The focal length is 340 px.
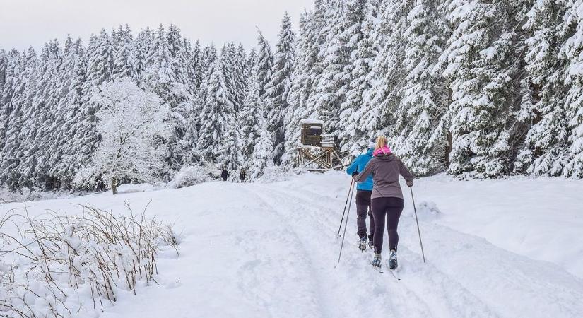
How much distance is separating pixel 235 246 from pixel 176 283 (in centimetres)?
198

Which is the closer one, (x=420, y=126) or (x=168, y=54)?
(x=420, y=126)

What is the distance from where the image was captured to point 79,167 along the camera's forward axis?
35.3 meters

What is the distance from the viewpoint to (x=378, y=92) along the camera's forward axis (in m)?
18.2

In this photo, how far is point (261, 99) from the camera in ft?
124

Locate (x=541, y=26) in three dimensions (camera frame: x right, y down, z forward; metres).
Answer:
(8.03, -4.25, 10.99)

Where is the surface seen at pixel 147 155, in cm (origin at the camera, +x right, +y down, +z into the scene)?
(-1302, -29, 3092)

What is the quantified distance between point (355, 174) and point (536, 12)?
30.1 ft

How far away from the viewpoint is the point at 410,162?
15344 mm

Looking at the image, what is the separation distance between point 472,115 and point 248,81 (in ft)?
144

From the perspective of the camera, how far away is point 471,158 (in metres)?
13.1

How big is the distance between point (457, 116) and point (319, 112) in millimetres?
14227

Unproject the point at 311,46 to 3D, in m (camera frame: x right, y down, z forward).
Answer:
(1.84, -10.10, 30.69)

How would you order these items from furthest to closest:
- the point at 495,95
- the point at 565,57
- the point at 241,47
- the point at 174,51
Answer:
the point at 241,47 > the point at 174,51 > the point at 495,95 > the point at 565,57

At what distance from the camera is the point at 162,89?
36938mm

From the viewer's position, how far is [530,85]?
12633 millimetres

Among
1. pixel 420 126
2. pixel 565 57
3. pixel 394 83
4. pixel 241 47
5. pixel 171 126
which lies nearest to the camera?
pixel 565 57

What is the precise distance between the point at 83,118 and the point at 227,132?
54.0 feet

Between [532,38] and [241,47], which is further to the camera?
[241,47]

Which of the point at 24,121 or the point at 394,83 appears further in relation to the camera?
the point at 24,121

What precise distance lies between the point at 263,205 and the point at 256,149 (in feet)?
70.0

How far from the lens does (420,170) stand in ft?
50.5

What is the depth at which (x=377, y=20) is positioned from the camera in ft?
74.8
